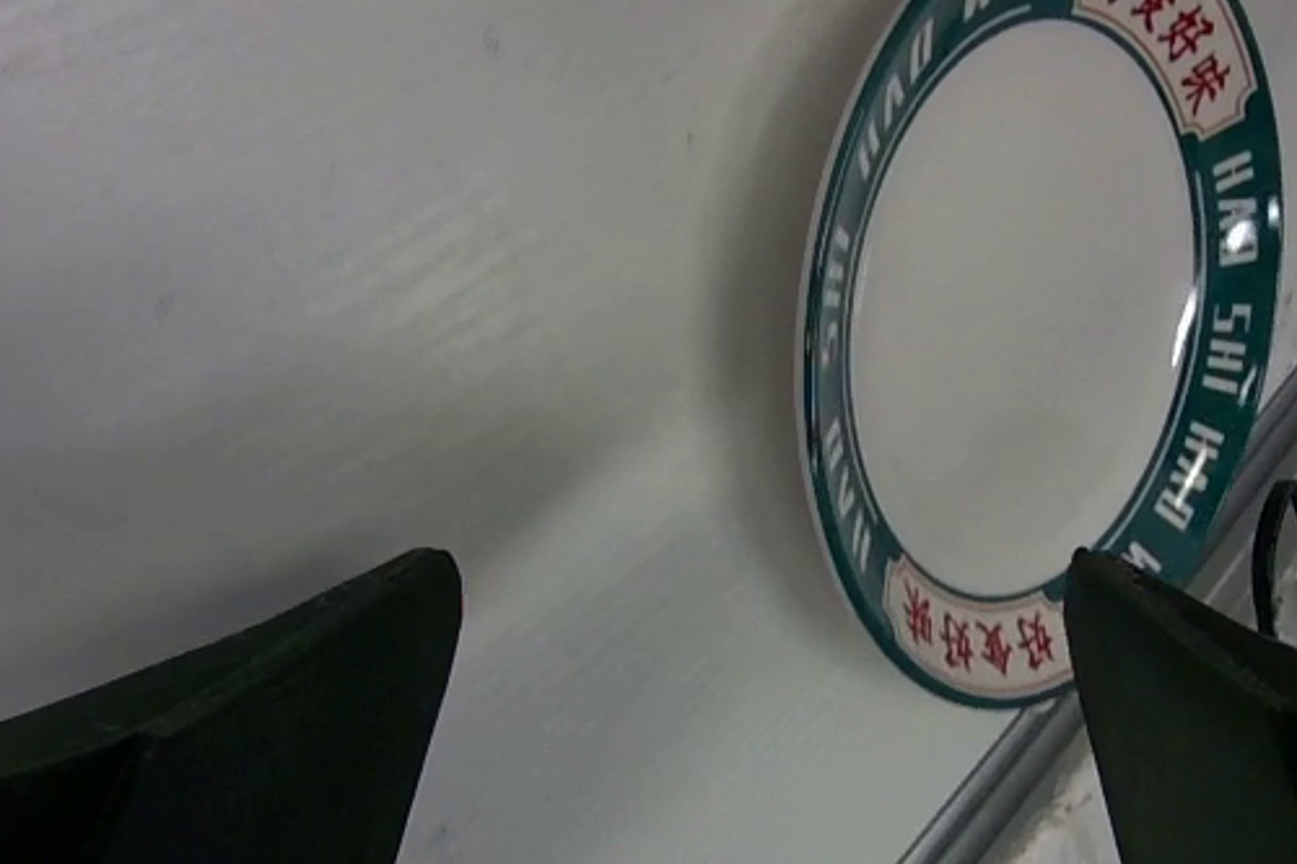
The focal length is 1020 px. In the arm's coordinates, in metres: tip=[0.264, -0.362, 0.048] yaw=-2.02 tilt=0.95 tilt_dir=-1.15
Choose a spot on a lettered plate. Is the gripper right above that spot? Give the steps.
Lettered plate: pixel (1041, 278)
Where the gripper would land: (601, 515)
Gap right in the image ≈ 0.127 m
Gap up in the image ≈ 0.038 m
Image right, in the arm's axes = (cos(yaw), sin(yaw)) = (cos(-2.02), sin(-2.02)) = (-0.434, -0.901)
Image up, in the arm's axes = (-sin(yaw), cos(yaw)) = (0.901, -0.434)
Move = gap right × image right + gap up × image up = 0.127 × (-0.434, -0.901) + 0.038 × (0.901, -0.434) = (-0.021, -0.131) m
Goal = tip + move = (0.264, -0.362) + (-0.021, -0.131) = (0.243, -0.493) m
Distance to move = √((-0.021)² + (-0.131)²) = 0.133 m
Lined up (within 0.02 m)? 0.133 ≥ 0.02, so no
